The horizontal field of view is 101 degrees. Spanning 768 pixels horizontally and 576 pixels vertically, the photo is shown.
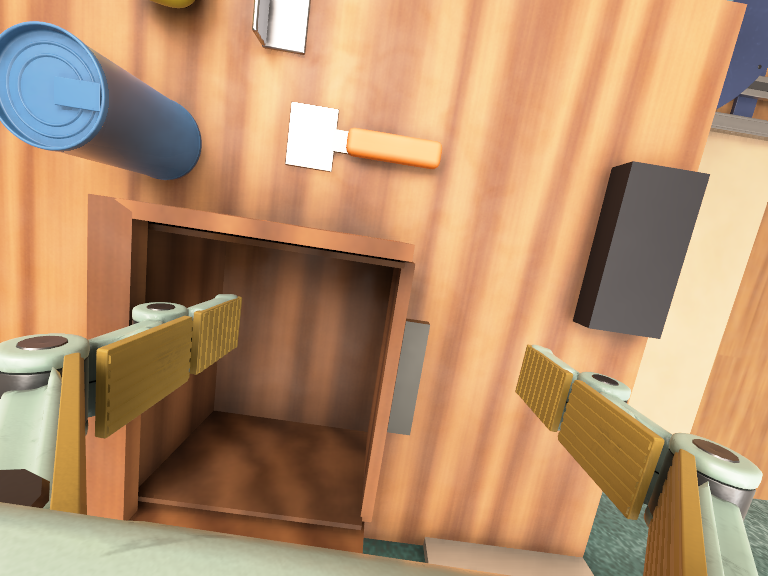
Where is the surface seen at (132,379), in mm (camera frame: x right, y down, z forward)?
(-90, 33, 113)

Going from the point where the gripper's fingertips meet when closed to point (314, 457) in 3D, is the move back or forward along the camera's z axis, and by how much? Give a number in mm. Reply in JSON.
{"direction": "forward", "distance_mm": 39}

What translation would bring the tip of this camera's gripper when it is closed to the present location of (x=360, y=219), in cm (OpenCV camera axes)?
(-1.8, -9.2, 6.5)

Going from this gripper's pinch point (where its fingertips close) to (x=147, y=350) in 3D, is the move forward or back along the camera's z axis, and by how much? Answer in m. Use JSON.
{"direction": "back", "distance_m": 0.078}

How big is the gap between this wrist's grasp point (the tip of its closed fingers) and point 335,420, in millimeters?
119

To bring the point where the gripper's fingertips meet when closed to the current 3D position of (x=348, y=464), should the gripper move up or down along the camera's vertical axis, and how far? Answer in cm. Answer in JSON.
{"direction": "down", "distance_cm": 9.5}

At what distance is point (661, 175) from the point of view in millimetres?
237

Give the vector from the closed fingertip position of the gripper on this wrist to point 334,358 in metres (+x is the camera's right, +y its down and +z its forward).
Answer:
(-0.040, 0.024, 0.069)

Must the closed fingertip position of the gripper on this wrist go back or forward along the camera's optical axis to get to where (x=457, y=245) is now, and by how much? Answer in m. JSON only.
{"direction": "forward", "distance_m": 0.069}

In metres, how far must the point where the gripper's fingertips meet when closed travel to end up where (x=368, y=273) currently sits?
0.075

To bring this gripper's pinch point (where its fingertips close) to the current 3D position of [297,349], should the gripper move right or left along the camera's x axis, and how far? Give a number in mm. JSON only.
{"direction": "left", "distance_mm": 71}

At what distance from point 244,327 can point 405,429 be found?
0.152m

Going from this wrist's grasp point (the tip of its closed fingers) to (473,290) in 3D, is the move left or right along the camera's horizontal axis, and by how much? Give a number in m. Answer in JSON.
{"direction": "right", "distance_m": 0.078}

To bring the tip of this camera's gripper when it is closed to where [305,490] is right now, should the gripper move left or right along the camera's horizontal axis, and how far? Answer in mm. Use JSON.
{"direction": "left", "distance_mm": 50}

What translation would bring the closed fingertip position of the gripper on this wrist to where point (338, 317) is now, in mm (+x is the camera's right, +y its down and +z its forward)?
(-36, -11, 63)

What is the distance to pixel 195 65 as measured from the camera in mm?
244

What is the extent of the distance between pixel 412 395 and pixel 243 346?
0.147 meters

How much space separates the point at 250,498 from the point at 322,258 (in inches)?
6.56

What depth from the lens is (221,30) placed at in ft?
0.787

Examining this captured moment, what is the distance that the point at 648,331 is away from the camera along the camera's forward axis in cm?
25.6
